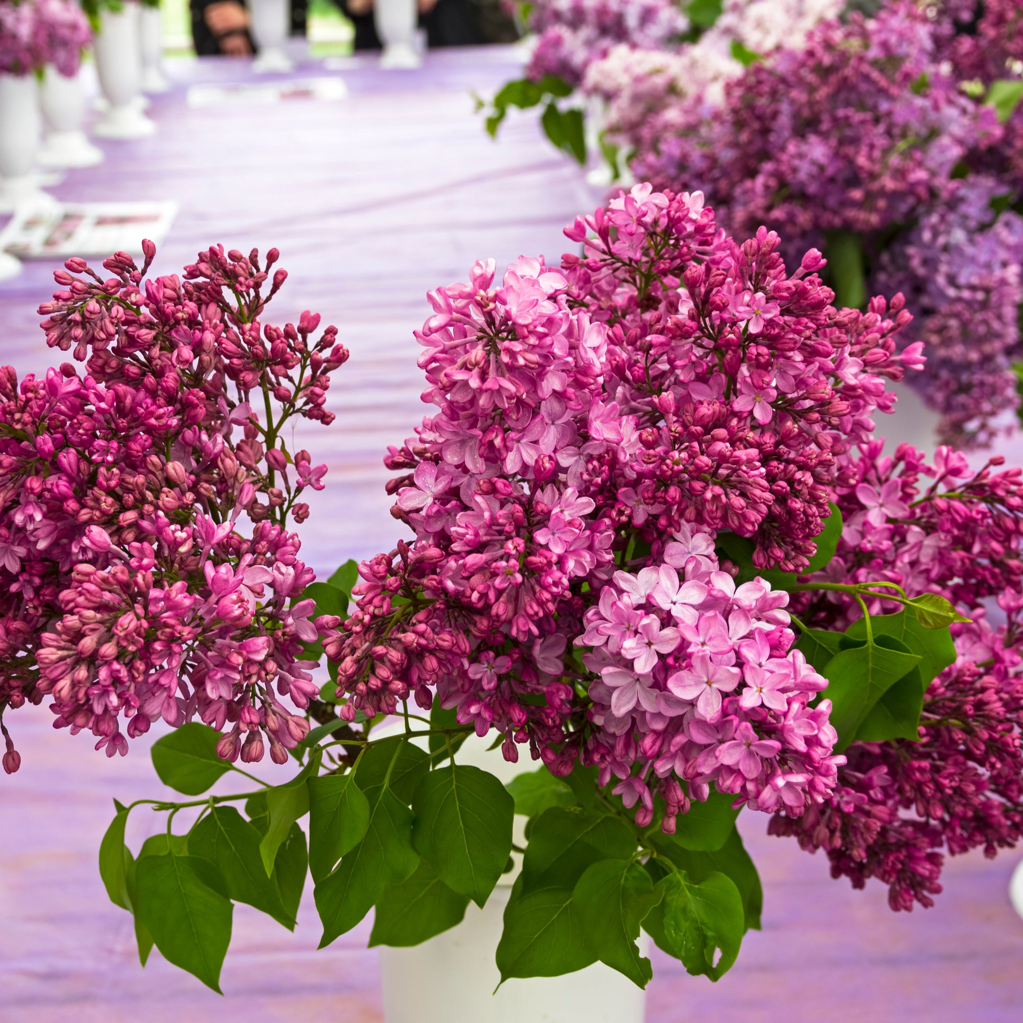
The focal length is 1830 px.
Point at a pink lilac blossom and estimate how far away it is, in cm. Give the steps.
Pixel: (626, 507)
Edge pixels: (549, 763), (708, 210)
Size in pixels = √((708 − 549)² + (763 − 210)²) = 575 px
Real size ≈ 20.4 cm
Distance = focal length × real size / size in pixels = 1830 × 20.4 / 575 = 64.9 cm
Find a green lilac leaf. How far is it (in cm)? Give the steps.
Pixel: (375, 844)
Edge pixels: (322, 946), (406, 743)
Size in pixels = √((406 − 322)² + (946 − 743)²) = 220 px
Real size ≈ 8.1 cm
Distance = focal length × real size / size in pixels = 1830 × 8.1 / 220 = 67.4 cm
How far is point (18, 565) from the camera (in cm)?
65.0
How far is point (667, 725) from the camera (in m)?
0.645
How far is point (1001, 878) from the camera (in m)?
0.887
